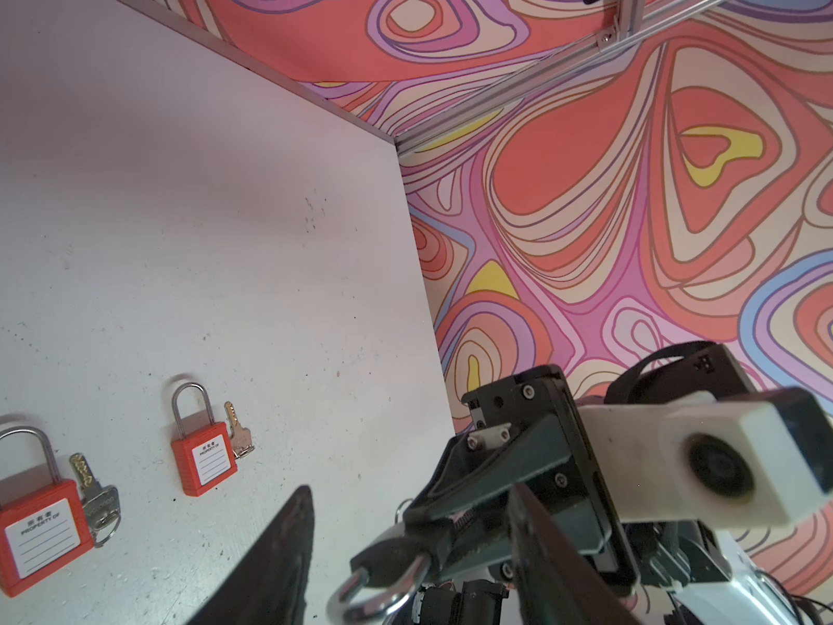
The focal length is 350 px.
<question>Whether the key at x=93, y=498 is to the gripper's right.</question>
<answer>no</answer>
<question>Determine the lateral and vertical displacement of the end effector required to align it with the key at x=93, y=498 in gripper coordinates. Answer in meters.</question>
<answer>Shift 0.224 m to the left and 0.138 m down.</answer>
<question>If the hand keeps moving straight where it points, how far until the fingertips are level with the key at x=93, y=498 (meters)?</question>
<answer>Looks like 0.107 m.</answer>
